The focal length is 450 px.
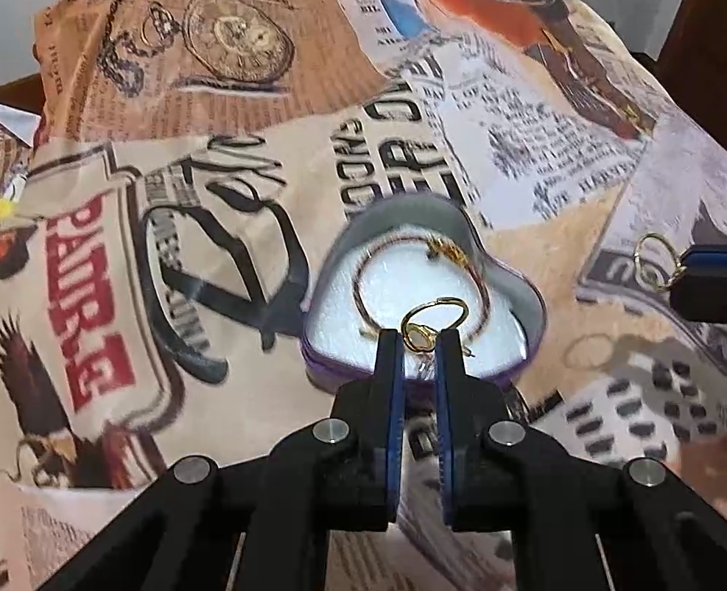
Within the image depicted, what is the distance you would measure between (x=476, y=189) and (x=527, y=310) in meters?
0.103

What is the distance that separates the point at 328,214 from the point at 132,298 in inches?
4.45

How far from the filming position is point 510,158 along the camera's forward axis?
0.914 ft

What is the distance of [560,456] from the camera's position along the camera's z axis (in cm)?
7.3

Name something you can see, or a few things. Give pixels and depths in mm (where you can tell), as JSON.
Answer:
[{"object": "purple heart-shaped tin", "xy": [532, 323], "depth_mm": 183}, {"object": "bed", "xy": [678, 167], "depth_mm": 275}, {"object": "small gold hoop earring", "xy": [429, 326]}]

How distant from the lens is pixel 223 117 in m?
0.375

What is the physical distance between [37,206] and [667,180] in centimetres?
49.5

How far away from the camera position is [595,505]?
6.4 cm

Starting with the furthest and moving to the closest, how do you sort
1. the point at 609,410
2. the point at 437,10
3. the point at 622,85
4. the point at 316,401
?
the point at 437,10 → the point at 622,85 → the point at 316,401 → the point at 609,410

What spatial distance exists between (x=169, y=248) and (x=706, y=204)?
0.349 meters

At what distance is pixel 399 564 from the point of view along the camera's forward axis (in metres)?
0.148

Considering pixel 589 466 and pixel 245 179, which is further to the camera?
pixel 245 179

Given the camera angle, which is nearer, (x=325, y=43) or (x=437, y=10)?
(x=325, y=43)

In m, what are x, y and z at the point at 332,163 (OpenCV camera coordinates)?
(-0.019, -0.076, 0.257)

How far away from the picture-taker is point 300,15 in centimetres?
48.3

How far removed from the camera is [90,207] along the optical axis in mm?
220

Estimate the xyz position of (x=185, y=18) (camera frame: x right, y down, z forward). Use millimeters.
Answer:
(-196, -274, 379)

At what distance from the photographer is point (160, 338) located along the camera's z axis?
19.1 cm
